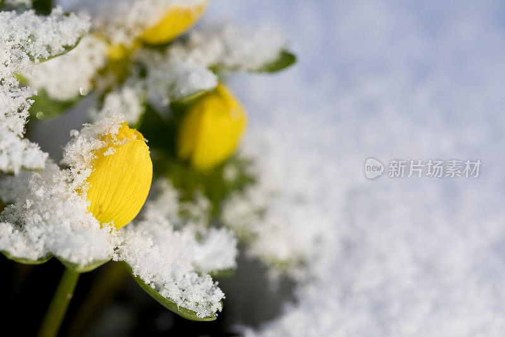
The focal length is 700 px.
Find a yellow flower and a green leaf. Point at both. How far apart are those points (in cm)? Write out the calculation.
Yellow flower: pixel (120, 177), depth ≈ 11.7 cm
Green leaf: pixel (165, 300), depth ≈ 11.7 cm
Difference in the image plane ≈ 2.2 cm
Depth difference = 11.7 - 11.7 = 0.0 cm
Distance = √(difference in the image plane² + depth difference²) = √(2.2² + 0.0²) = 2.2 cm
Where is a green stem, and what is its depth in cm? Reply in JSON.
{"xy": [59, 304], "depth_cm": 12.9}
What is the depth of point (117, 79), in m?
0.153
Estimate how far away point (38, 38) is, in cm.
12.3
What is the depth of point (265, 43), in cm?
16.3
